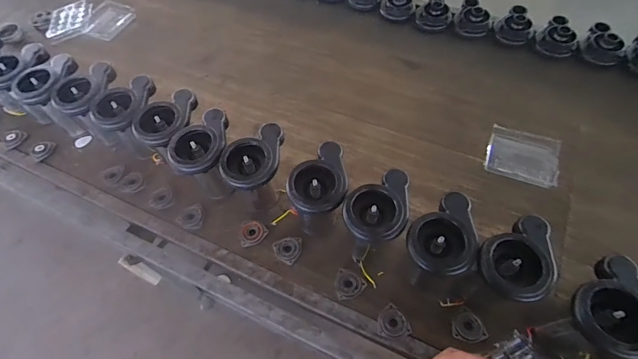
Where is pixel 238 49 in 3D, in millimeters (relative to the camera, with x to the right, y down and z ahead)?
(-271, -439, 1191)

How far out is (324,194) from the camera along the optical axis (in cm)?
76.5

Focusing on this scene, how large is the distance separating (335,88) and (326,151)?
0.401m

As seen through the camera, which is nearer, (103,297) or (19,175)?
(19,175)

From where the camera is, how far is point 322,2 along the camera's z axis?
1.349 metres

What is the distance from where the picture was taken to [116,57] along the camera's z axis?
121.9 centimetres

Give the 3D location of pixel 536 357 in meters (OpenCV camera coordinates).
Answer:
(0.428, 0.350, 0.696)

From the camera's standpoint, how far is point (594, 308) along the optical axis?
1.935 ft

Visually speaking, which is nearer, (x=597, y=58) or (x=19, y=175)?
(x=19, y=175)

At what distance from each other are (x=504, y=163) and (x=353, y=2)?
798mm

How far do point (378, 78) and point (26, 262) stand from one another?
188.8 cm

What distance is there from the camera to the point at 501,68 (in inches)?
50.36

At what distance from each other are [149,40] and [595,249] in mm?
1469

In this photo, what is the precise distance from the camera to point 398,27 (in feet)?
4.140

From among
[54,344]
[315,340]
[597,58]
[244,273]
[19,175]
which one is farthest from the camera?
[54,344]

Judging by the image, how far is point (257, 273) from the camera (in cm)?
82.9

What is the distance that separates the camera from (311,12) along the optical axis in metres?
1.290

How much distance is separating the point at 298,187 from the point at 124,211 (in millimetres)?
513

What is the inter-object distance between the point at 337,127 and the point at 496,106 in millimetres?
811

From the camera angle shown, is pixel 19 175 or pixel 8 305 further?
pixel 8 305

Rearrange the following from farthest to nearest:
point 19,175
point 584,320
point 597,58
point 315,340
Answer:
point 597,58 → point 19,175 → point 315,340 → point 584,320

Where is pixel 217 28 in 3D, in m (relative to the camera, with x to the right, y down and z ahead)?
(-0.358, -0.535, 1.248)

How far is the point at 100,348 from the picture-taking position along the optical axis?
58.76 inches
